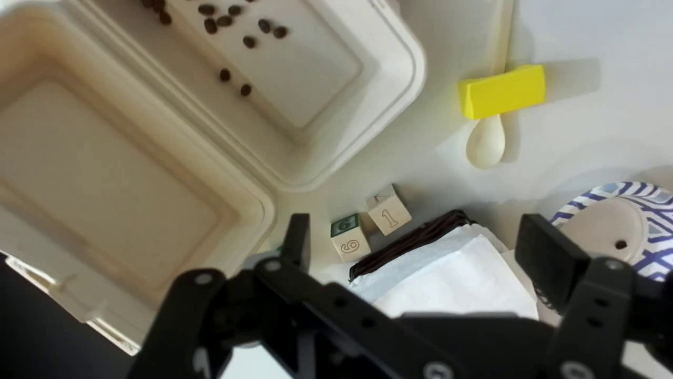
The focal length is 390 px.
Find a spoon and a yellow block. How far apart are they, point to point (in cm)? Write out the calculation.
Spoon: pixel (487, 145), depth ≈ 35.0 cm
Yellow block: pixel (501, 92), depth ≈ 31.0 cm
Gap across the image ≈ 3.8 cm
Depth gap = 35.0 − 31.0 = 4.0 cm
Distance = √(gap across the image² + depth gap²) = √(3.8² + 4.0²) = 5.5 cm
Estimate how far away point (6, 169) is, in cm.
28.2
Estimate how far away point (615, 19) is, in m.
0.320
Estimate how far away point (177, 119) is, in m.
0.295
